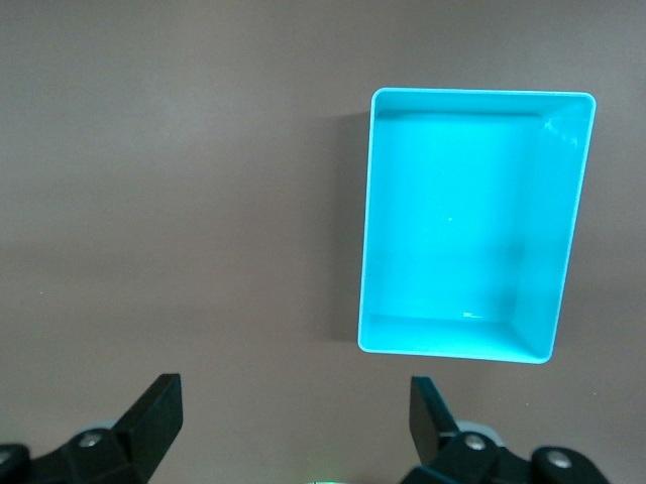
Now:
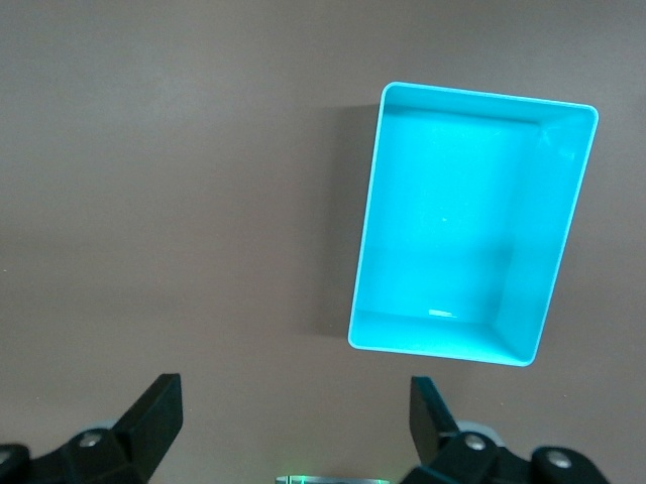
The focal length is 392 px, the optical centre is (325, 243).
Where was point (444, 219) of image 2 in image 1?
[450, 218]
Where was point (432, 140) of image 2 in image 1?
[431, 141]
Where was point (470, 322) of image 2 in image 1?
[487, 321]
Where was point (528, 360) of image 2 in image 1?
[545, 357]
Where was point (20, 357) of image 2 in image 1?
[58, 373]
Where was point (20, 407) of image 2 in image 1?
[61, 420]
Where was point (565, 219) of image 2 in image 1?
[571, 210]
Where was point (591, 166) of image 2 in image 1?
[601, 154]
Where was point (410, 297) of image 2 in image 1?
[422, 299]
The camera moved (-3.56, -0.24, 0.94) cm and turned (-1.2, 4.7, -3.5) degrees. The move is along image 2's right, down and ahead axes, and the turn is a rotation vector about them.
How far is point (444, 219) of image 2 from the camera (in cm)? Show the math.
Same point in image 1: (450, 218)
Lens distortion: small
Corrected for the turn = (450, 218) rotated by (1.2, -4.7, 3.5) degrees = (417, 217)
Parallax in x = 417 - 444 = -27 px
Pixels from centre = 417 - 325 = 92 px
Depth = (focal length · move right - pixels from centre · move ahead) / parallax = (392 · (-3.56) - 92 · 0.94) / (-27) = (-1395.52 - 86.48) / (-27) = -1482 / (-27) = 54.9 cm
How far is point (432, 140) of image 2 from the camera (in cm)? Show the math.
Same point in image 1: (431, 141)
Lens distortion: small
Corrected for the turn = (431, 141) rotated by (1.2, -4.7, 3.5) degrees = (404, 140)
Parallax in x = 404 - 432 = -28 px
Pixels from centre = 404 - 325 = 79 px
Depth = (focal length · move right - pixels from centre · move ahead) / parallax = (392 · (-3.56) - 79 · 0.94) / (-28) = (-1395.52 - 74.26) / (-28) = -1469.78 / (-28) = 52.5 cm
